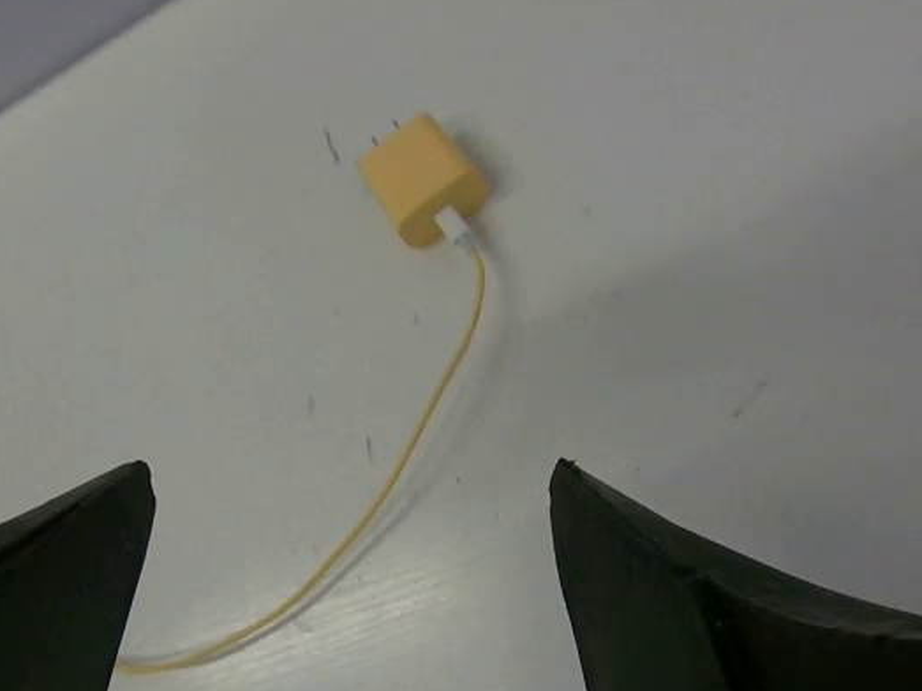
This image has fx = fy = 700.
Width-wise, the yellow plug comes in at 0.04 m.
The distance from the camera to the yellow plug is 0.30 m.
